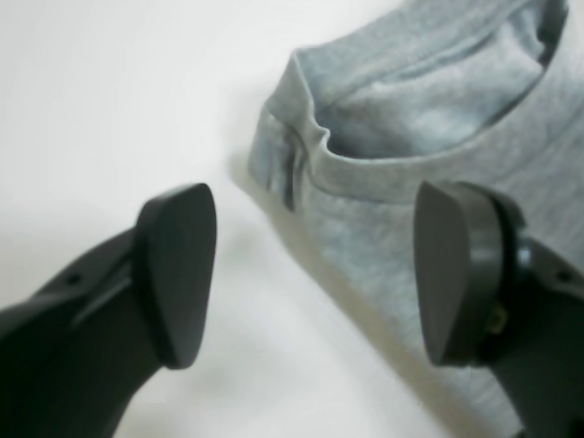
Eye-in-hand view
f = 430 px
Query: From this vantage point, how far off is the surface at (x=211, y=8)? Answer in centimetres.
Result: Around 24.5 cm.
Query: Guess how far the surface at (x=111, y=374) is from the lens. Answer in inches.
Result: Around 3.0 in.
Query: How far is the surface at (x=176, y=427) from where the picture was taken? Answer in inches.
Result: Around 8.2 in.
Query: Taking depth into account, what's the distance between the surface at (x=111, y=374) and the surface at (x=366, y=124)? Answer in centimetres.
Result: Around 14.2 cm.
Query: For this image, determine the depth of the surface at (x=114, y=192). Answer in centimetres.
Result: Around 24.0 cm.
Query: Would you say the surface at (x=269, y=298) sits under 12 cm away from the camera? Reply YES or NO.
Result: NO.
